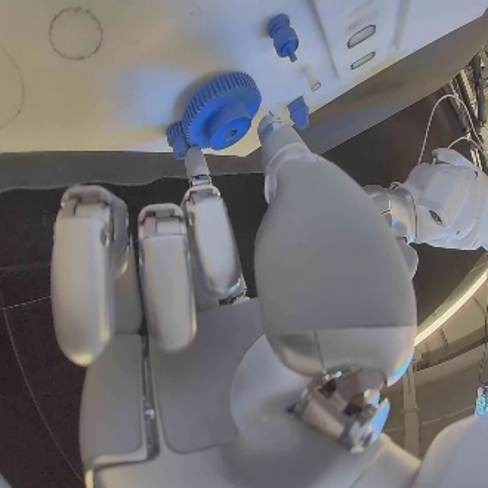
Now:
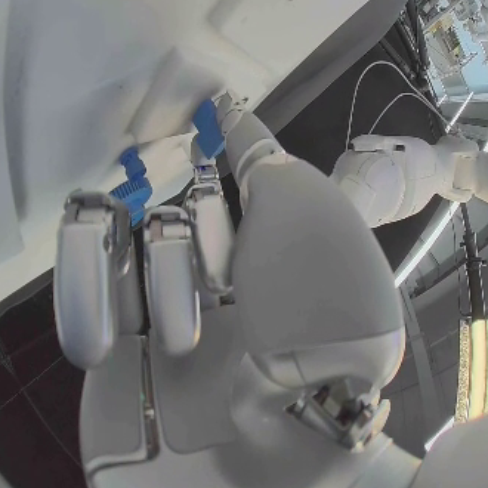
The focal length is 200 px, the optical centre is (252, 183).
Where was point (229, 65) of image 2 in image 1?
[390, 1]
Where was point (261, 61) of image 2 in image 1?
[402, 20]
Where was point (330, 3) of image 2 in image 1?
[454, 2]
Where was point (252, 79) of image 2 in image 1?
[387, 36]
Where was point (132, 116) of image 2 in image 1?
out of view
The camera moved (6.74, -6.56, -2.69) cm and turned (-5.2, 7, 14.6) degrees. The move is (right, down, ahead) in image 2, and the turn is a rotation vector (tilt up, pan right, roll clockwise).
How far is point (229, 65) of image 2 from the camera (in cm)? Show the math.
In image 1: (390, 1)
Lens distortion: too large to triangulate
Depth by eye ~ 11.9 cm
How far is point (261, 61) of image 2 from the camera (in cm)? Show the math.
In image 1: (402, 20)
Lens distortion: too large to triangulate
Depth by eye ~ 13.8 cm
